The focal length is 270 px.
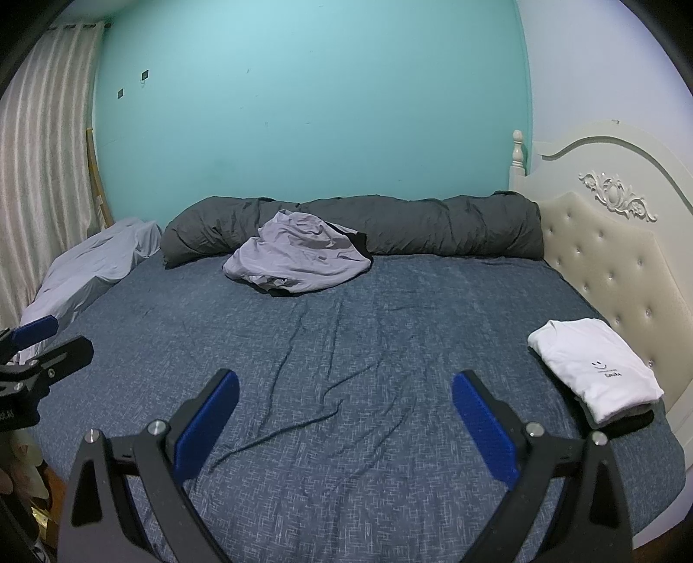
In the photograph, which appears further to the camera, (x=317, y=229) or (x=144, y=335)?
(x=317, y=229)

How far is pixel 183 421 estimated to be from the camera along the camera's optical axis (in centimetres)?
7.2

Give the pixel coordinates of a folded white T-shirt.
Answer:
[596,368]

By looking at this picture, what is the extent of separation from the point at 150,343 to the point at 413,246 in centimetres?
95.7

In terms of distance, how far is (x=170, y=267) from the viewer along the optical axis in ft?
3.32

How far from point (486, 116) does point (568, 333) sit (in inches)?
43.05

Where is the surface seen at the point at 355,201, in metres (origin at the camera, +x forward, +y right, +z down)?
(1.101, 0.041, -0.412)

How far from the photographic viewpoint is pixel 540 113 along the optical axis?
78.3 cm

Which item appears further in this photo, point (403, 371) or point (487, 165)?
point (487, 165)

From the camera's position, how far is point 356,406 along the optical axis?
1.509 ft

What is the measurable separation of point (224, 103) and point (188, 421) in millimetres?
1511

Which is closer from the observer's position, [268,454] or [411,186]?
[268,454]

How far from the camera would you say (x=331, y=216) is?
1.05 metres

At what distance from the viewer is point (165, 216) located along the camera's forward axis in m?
1.32

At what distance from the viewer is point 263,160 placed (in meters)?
1.17

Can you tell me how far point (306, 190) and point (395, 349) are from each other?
0.96 metres

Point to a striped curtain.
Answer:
[43,152]

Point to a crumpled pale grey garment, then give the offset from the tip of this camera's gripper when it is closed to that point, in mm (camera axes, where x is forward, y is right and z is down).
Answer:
[299, 256], offset (723, -151, -170)

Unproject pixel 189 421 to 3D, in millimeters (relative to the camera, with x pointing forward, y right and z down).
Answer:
(73, -54, 42)

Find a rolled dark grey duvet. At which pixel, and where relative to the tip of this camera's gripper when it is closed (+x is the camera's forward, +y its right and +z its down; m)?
(355, 225), offset (0.888, 0.038, -0.315)

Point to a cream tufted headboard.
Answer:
(607, 260)

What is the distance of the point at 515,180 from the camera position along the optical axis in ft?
3.41

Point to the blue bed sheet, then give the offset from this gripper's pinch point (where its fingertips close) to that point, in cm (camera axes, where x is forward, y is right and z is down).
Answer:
(347, 347), offset (47.0, 0.2, 7.6)
